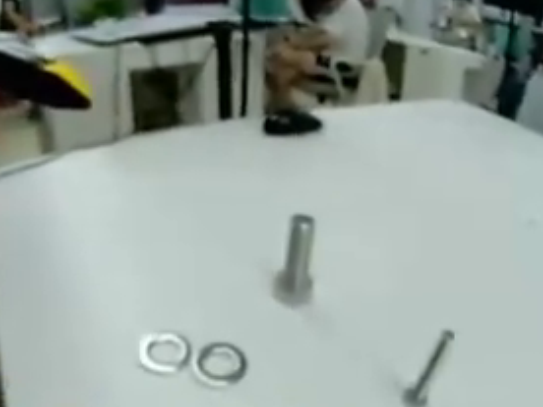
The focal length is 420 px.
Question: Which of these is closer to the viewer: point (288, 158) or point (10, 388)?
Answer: point (10, 388)

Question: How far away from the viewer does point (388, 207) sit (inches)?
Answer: 18.4

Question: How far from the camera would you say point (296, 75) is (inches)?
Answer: 93.3

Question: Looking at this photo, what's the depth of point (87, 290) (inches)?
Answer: 11.9

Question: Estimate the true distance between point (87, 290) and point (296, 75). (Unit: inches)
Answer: 88.3

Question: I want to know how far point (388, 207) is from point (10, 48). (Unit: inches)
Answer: 15.9

